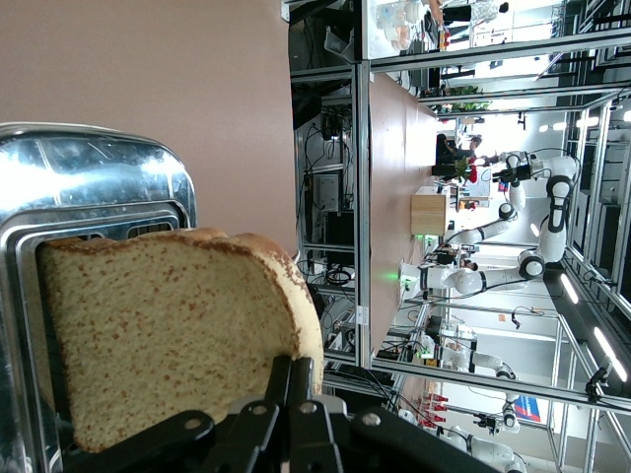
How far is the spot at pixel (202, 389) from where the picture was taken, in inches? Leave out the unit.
6.6
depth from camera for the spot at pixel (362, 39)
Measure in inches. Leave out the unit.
51.5
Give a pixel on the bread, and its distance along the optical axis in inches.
(159, 330), 6.8 in
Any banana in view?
no
